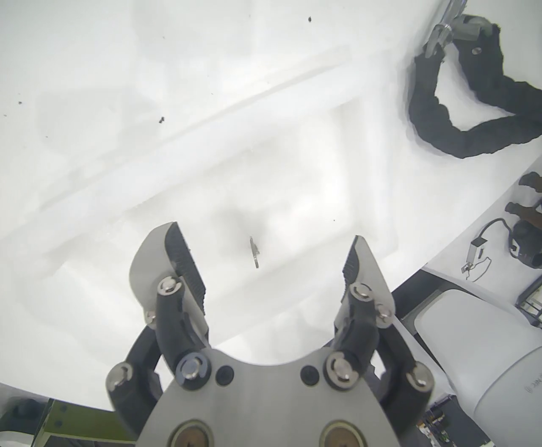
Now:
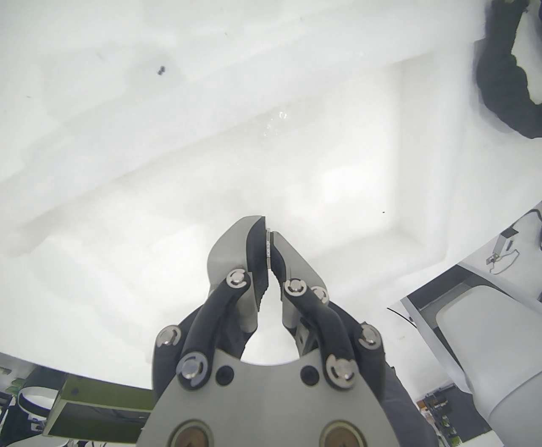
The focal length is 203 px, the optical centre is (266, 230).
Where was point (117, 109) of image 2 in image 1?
[122, 149]
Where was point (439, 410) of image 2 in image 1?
[437, 425]
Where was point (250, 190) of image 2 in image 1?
[231, 210]
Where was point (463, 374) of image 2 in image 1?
[445, 376]
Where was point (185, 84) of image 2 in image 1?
[177, 130]
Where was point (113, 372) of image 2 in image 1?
[100, 397]
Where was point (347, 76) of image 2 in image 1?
[301, 123]
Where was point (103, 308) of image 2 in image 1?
[95, 326]
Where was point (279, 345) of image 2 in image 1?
[266, 359]
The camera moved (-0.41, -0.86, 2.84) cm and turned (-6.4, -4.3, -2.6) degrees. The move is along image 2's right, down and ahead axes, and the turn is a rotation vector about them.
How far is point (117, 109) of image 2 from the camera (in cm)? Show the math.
Same point in image 1: (122, 149)
Lens distortion: too large to triangulate
Estimated depth ≈ 10.5 cm
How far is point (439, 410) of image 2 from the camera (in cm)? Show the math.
Same point in image 1: (437, 425)
Lens distortion: too large to triangulate
Estimated depth ≈ 306.5 cm
